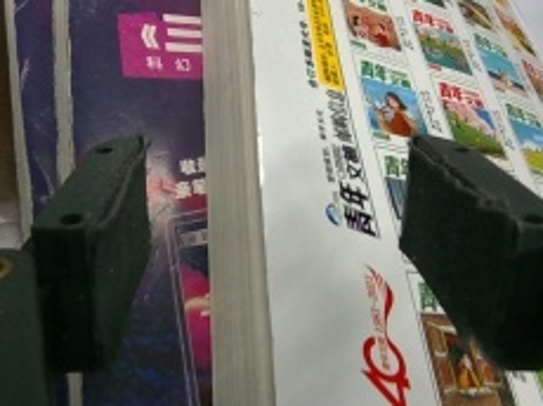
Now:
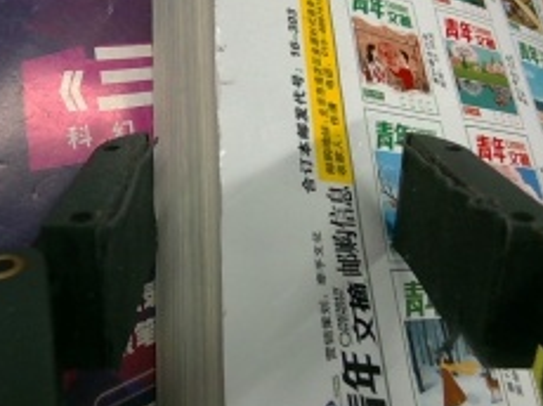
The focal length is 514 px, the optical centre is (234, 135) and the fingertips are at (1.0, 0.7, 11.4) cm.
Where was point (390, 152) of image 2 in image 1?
[371, 80]
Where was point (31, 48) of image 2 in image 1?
[123, 7]
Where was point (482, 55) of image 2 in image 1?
[443, 35]
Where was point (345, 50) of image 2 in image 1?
[337, 16]
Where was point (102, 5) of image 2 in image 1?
out of view
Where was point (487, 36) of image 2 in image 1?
[446, 25]
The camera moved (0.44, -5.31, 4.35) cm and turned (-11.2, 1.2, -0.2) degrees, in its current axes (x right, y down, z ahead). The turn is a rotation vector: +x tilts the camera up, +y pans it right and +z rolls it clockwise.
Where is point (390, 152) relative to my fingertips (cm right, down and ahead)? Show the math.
In image 1: (371, 80)
Lens distortion: small
Corrected for the turn = (371, 80) rotated by (11.2, -1.2, 0.2) degrees = (365, -24)
Parallax in y = -24 - 152 = -176 px
Pixels from centre = -24 - 135 = -159 px
Depth = (focal length · move down - pixels from centre · move ahead) / parallax = (514 · (-5.31) - (-159) · 4.35) / (-176) = (-2729.34 - (-691.65)) / (-176) = -2037.69 / (-176) = 11.6 cm
Right of the camera = (x - centre x) · depth / focal length = (390 - 234) · 11.6 / 514 = 3.5 cm
Down from the camera = (y - centre y) · depth / focal length = (152 - 135) · 11.6 / 514 = 0.4 cm
Offset = (right, down, depth) - fingertips = (3.5, 0.4, 11.6) - (1.0, 0.7, 11.4) = (2.5, -0.3, 0.2) cm
Is that point where the fingertips would close? maybe
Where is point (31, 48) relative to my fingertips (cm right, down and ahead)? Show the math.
In image 1: (123, 7)
Lens distortion: small
Corrected for the turn = (123, 7) rotated by (11.2, -1.2, 0.2) degrees = (104, -108)
Parallax in y = -108 - 48 = -156 px
Pixels from centre = -108 - 135 = -243 px
Depth = (focal length · move down - pixels from centre · move ahead) / parallax = (514 · (-5.31) - (-243) · 4.35) / (-156) = (-2729.34 - (-1057.05)) / (-156) = -1672.29 / (-156) = 10.7 cm
Right of the camera = (x - centre x) · depth / focal length = (31 - 234) · 10.7 / 514 = -4.2 cm
Down from the camera = (y - centre y) · depth / focal length = (48 - 135) · 10.7 / 514 = -1.8 cm
Offset = (right, down, depth) - fingertips = (-4.2, -1.8, 10.7) - (1.0, 0.7, 11.4) = (-5.2, -2.5, -0.7) cm
Is that point where the fingertips would close? no
